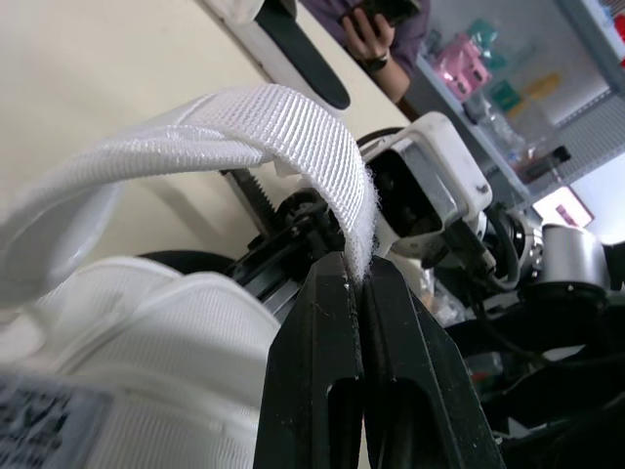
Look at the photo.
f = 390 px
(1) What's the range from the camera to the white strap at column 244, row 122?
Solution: I'd estimate 2.9 in.
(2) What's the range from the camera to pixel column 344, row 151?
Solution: I'd estimate 3.3 in.
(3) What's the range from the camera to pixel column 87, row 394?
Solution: I'd estimate 3.3 in.
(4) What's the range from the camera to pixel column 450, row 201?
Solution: I'd estimate 6.2 in.
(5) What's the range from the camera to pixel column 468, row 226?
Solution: I'd estimate 6.5 in.
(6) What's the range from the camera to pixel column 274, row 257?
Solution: I'd estimate 6.6 in.
